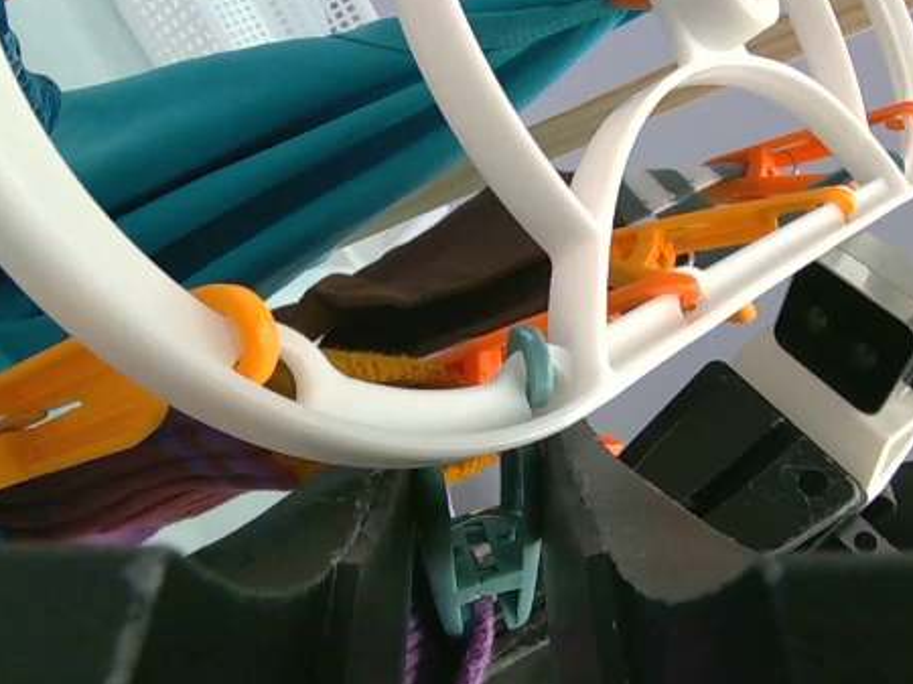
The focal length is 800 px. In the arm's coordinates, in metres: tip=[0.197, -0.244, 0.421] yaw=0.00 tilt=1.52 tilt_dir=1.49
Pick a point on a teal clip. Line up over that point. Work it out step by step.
Teal clip: at (467, 575)
Going straight down, the gripper lands at: (480, 411)
Gap right in the image ≈ -0.004 m
Gap up in the image ≈ -0.031 m
Image right, in the arm's axes = (cos(yaw), sin(yaw)) = (cos(0.00), sin(0.00)) = (1.000, 0.000)
Image up, in the arm's axes = (-sin(yaw), cos(yaw)) = (0.000, 1.000)
Move = gap right × image right + gap up × image up = -0.004 × (1.000, 0.000) + (-0.031) × (0.000, 1.000) = (-0.004, -0.031) m
Target = tip + move = (0.197, -0.244) + (-0.004, -0.031) = (0.193, -0.275) m
Length of the move = √((-0.004)² + (-0.031)²) = 0.031 m
Lined up to begin with (within 0.02 m)? 0.031 ≥ 0.02, so no
